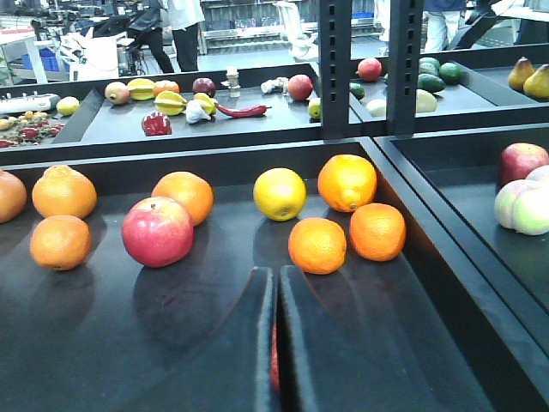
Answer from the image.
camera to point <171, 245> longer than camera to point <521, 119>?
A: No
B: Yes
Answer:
A
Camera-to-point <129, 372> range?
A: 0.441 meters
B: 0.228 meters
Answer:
A
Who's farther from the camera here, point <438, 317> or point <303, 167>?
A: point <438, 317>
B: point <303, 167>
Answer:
B
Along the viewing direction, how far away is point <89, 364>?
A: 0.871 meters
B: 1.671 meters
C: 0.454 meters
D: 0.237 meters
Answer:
C
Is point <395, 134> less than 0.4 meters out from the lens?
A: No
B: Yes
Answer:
A
